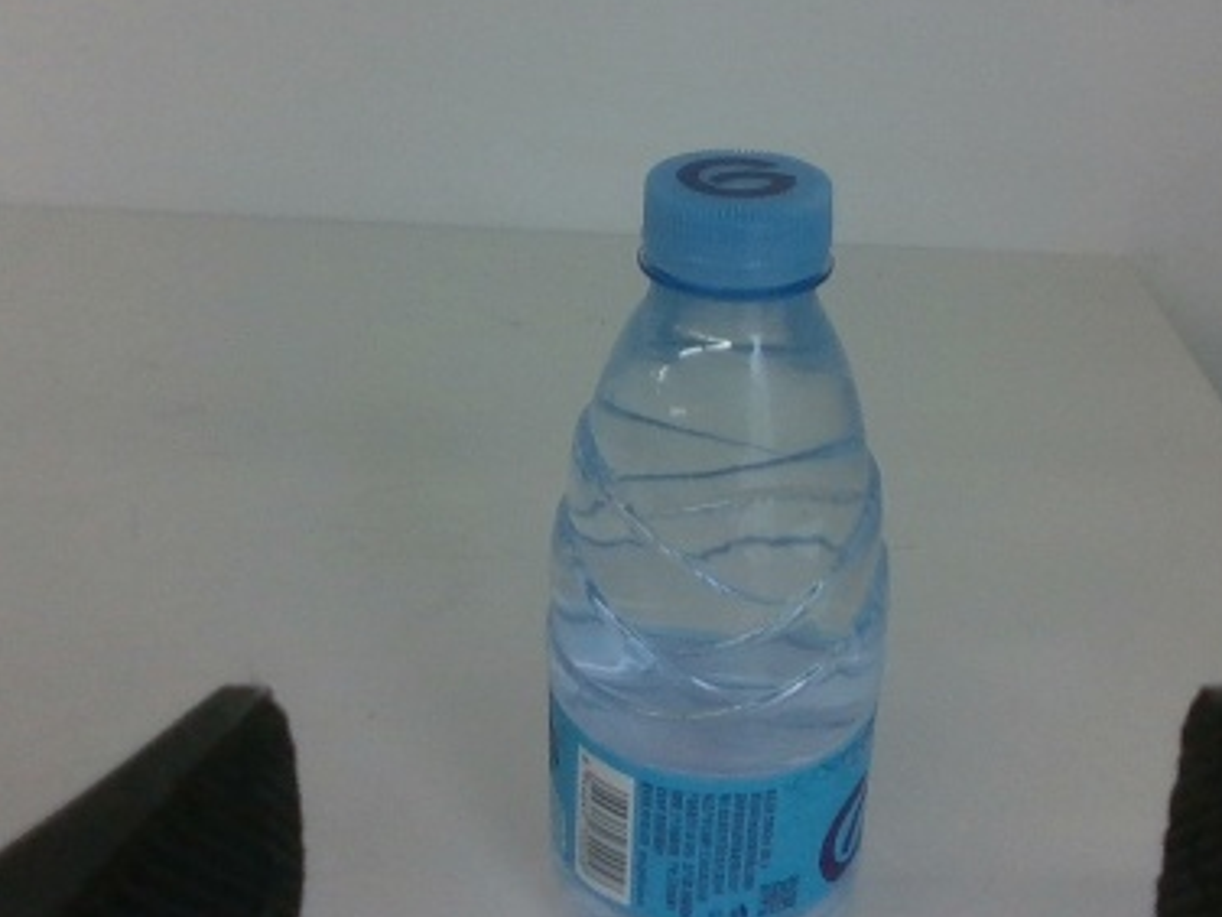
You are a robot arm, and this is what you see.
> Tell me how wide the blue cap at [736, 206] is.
2.9 cm
